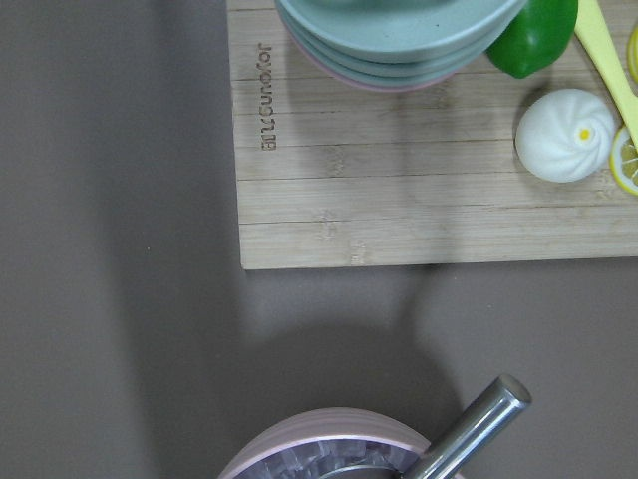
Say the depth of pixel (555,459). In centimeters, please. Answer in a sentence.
The camera's distance to pixel (555,459) comes out to 36.6 centimetres.

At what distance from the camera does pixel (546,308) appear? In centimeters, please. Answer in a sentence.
Pixel (546,308) is at a depth of 34.9 centimetres.

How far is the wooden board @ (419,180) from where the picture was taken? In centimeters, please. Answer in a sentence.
Along the camera's viewing axis, the wooden board @ (419,180) is 32.4 centimetres out.

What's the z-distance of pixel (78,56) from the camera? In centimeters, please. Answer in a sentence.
The z-distance from the camera to pixel (78,56) is 32.2 centimetres.

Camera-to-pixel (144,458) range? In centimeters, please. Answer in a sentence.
Looking through the camera, pixel (144,458) is about 36.5 centimetres away.

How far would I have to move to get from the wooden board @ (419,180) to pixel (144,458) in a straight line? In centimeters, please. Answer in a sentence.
From the wooden board @ (419,180) to pixel (144,458) it is 30.3 centimetres.

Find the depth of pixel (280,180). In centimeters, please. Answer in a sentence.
The distance between the lens and pixel (280,180) is 32.3 centimetres.

